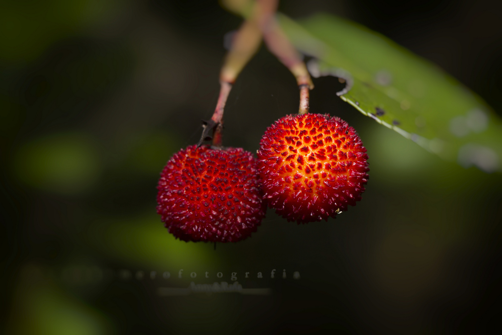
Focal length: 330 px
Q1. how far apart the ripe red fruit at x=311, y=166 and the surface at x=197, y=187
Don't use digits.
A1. Two centimetres

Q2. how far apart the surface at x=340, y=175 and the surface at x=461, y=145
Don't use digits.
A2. Three centimetres

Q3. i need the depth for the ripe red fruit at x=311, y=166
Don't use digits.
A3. Six centimetres

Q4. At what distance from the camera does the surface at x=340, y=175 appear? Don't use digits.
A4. Six centimetres

